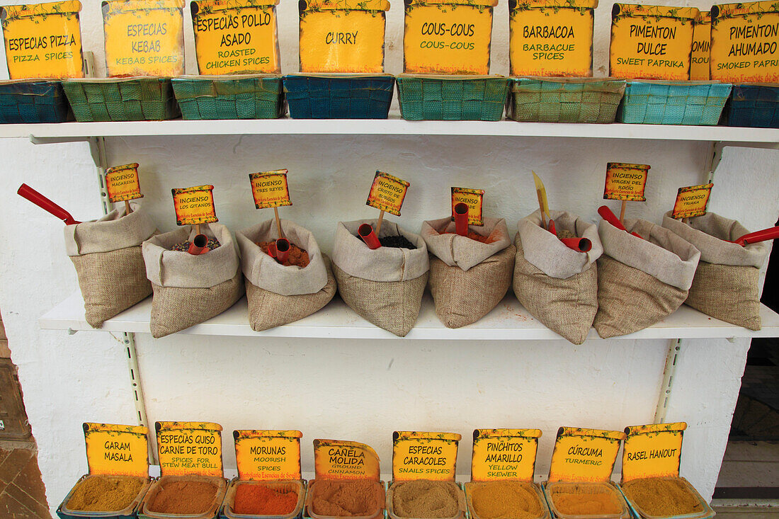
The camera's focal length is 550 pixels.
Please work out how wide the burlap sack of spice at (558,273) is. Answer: About 14 centimeters.
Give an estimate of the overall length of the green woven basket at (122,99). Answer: It measures roughly 17 centimeters.
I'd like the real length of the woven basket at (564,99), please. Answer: Probably 17 centimeters.
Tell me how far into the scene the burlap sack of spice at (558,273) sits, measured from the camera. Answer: Depth: 90 centimeters.
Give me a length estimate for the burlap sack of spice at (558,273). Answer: I'd say 23 centimeters.
